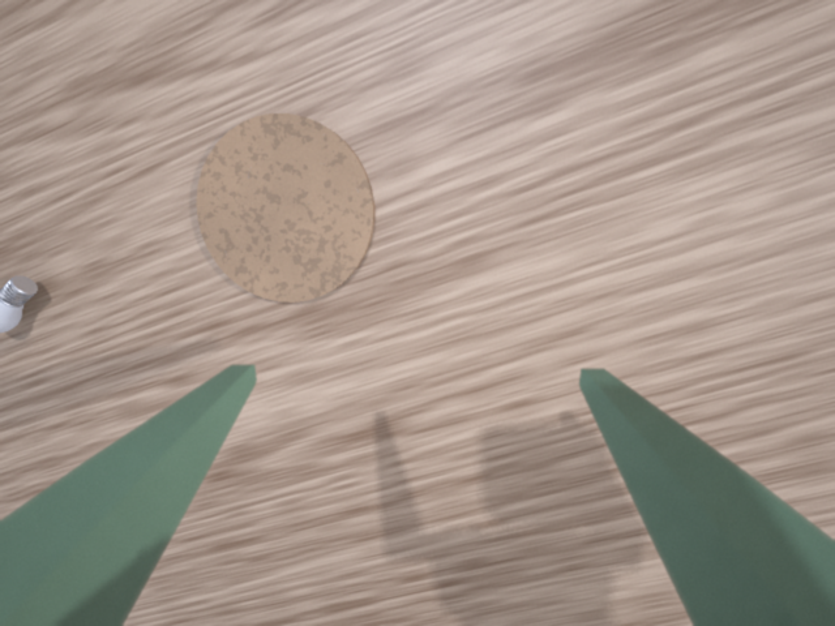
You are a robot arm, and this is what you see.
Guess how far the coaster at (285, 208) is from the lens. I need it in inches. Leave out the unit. 8.6
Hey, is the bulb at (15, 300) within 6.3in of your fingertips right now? No
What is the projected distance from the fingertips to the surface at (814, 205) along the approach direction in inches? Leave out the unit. 3.7
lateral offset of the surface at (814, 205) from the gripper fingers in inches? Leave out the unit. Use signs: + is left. -6.2
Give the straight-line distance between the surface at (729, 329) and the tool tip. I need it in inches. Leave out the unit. 6.4
